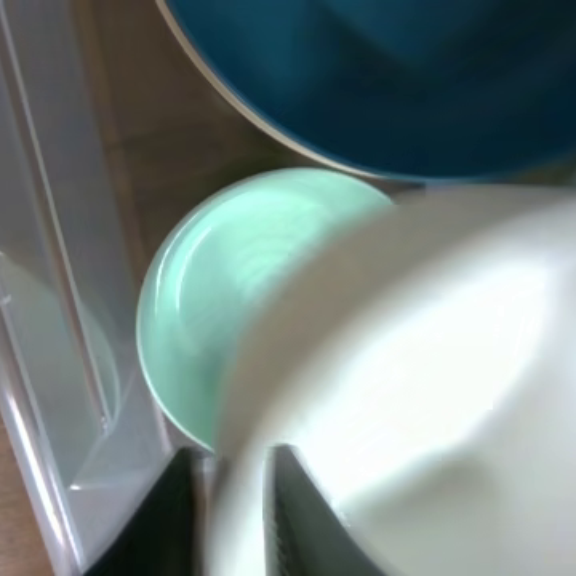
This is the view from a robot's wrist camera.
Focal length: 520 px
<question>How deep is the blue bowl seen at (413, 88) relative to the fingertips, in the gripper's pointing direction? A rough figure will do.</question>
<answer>0.15 m</answer>
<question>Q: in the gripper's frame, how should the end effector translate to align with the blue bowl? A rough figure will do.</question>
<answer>right: 0.07 m, then up: 0.05 m</answer>
